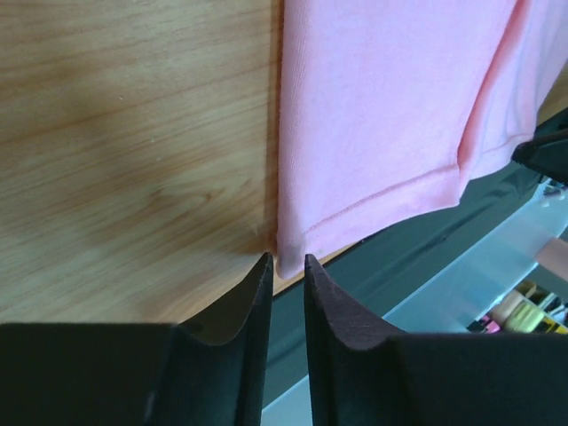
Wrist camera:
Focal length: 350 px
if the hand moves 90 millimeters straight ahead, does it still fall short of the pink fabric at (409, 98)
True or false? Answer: false
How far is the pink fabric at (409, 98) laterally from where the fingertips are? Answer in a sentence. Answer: The horizontal offset in the image from the tool tip to the pink fabric at (409, 98) is 5.1 centimeters right.
